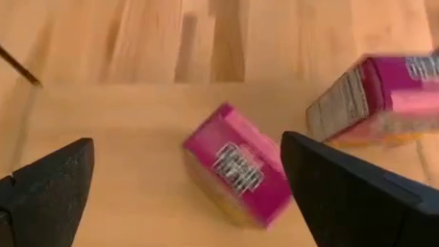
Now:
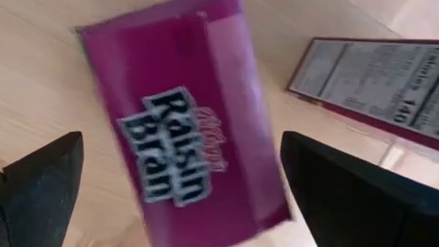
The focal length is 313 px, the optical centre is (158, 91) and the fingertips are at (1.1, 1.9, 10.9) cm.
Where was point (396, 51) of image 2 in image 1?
[334, 92]
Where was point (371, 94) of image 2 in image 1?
[339, 118]
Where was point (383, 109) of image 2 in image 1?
[346, 120]
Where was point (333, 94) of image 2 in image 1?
[328, 131]
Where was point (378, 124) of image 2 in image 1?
[350, 129]
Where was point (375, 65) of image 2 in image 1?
[332, 104]
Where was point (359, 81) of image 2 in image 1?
[332, 116]
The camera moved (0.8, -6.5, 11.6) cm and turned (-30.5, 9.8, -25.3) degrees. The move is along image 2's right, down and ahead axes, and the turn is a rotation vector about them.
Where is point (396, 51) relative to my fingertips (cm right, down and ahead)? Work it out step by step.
In image 1: (334, 92)
Lens distortion: small
Without the rotation = (334, 92) rotated by (30.5, -9.8, 25.3) degrees = (300, -8)
Disparity in x = 300 - 396 = -96 px
Pixels from centre = 300 - 158 = 142 px
Depth = (focal length * move right - pixels from centre * move ahead) / disparity = (313 * 0.8 - 142 * 11.6) / (-96) = (250.4 - 1647.2) / (-96) = -1396.8 / (-96) = 14.5 cm
Right of the camera = (x - centre x) * depth / focal length = (396 - 158) * 14.5 / 313 = 11.0 cm
Down from the camera = (y - centre y) * depth / focal length = (51 - 91) * 14.5 / 313 = -1.9 cm
Offset = (right, down, depth) - fingertips = (11.0, -1.9, 14.5) - (1.1, 1.9, 10.9) = (9.9, -3.8, 3.6) cm
Between the fingers? no
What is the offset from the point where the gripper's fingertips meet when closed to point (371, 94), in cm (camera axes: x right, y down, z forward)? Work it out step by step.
In image 1: (339, 118)
Lens distortion: small
Without the rotation = (339, 118) rotated by (30.5, -9.8, 25.3) degrees = (288, 16)
Disparity in x = 288 - 371 = -83 px
Pixels from centre = 288 - 158 = 130 px
Depth = (focal length * move right - pixels from centre * move ahead) / disparity = (313 * 0.8 - 130 * 11.6) / (-83) = (250.4 - 1508) / (-83) = -1257.6 / (-83) = 15.2 cm
Right of the camera ≈ 10.5 cm
Down from the camera ≈ 0.2 cm
Offset = (right, down, depth) - fingertips = (10.5, 0.2, 15.2) - (1.1, 1.9, 10.9) = (9.4, -1.7, 4.3) cm
Between the fingers? no
